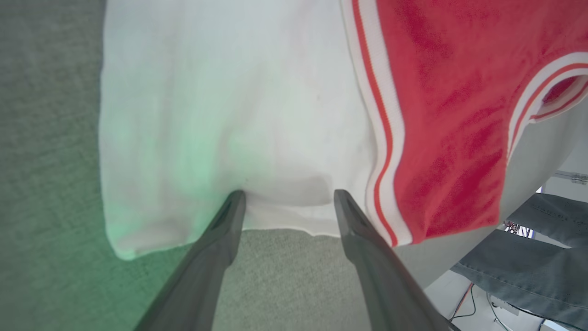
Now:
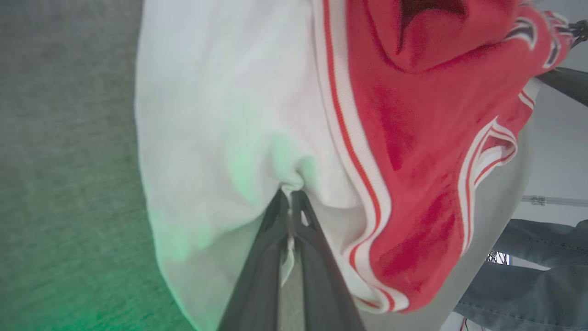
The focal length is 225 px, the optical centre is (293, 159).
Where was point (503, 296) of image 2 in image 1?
[514, 266]
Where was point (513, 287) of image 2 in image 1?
[528, 260]
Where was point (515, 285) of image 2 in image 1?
[530, 258]
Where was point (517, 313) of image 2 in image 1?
[525, 284]
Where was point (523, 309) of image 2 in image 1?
[533, 282]
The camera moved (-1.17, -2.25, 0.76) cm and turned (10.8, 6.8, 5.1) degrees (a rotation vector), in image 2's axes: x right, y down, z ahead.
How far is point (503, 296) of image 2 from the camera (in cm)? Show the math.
Same point in image 1: (514, 266)
Lens distortion: too large to triangulate
Estimated depth ≈ 56.2 cm
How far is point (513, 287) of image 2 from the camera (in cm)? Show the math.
Same point in image 1: (528, 260)
Lens distortion: too large to triangulate
Estimated depth ≈ 56.1 cm
